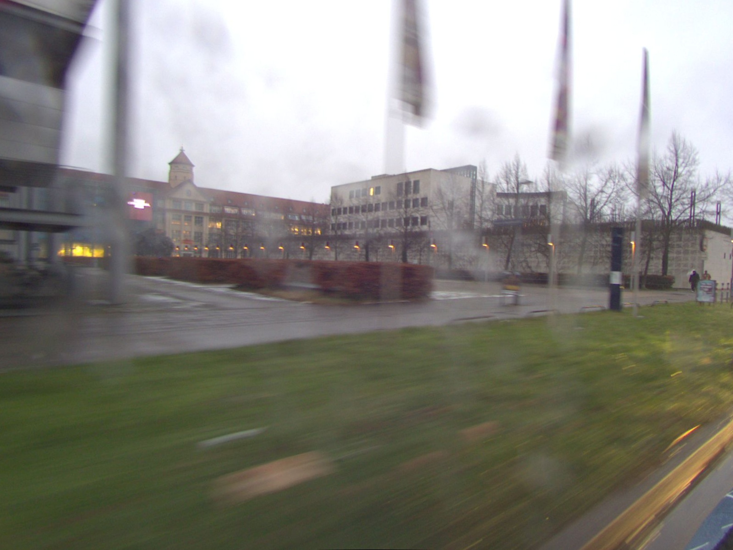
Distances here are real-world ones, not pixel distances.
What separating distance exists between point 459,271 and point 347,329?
43707 millimetres

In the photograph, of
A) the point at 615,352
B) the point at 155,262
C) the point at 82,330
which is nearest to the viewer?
the point at 615,352

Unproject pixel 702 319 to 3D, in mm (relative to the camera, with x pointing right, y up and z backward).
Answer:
(9278, -1182, -12368)

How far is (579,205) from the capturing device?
3793 cm

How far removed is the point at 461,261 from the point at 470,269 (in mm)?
12649

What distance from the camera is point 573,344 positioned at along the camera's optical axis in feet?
25.4

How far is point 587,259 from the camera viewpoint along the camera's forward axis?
4950 centimetres

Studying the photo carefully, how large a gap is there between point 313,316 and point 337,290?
3.67 metres

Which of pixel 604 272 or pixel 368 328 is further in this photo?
pixel 604 272

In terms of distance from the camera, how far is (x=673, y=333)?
9815 mm

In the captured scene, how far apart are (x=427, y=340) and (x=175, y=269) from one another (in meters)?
21.2

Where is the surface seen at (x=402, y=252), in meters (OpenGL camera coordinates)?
(4.81, 2.90, -60.04)

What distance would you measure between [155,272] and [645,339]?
92.3ft

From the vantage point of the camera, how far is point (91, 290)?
16948 mm

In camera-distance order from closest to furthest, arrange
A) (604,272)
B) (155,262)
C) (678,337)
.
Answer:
(678,337), (155,262), (604,272)

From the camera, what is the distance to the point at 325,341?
7606 mm

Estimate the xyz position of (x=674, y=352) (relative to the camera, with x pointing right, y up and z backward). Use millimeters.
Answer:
(5009, -1204, -7296)

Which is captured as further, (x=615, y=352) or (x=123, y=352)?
(x=615, y=352)

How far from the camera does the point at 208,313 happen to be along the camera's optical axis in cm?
1124

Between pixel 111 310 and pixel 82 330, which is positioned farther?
pixel 111 310

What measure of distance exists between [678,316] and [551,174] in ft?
90.5

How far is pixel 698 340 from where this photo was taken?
889 centimetres

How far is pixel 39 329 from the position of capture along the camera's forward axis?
27.9 ft
